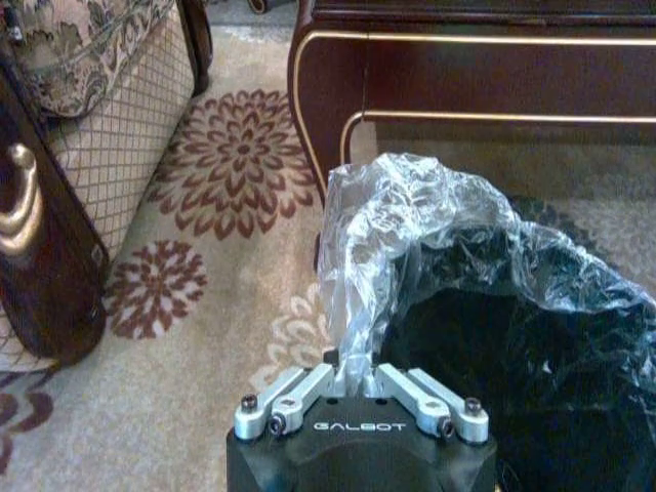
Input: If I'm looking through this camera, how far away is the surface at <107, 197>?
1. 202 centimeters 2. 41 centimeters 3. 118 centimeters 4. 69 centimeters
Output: 4. 69 centimeters
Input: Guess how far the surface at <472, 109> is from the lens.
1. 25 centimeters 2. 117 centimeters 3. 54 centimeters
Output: 3. 54 centimeters
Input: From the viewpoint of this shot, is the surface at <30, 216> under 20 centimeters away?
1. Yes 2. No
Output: 2. No
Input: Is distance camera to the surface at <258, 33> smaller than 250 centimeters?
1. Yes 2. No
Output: 1. Yes
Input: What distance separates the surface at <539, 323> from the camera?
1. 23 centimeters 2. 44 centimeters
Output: 1. 23 centimeters
